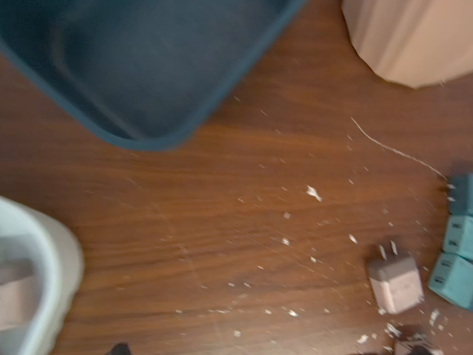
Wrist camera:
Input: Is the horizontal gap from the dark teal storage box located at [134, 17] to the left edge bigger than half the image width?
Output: No
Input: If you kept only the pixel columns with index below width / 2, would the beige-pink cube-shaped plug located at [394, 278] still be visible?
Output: No
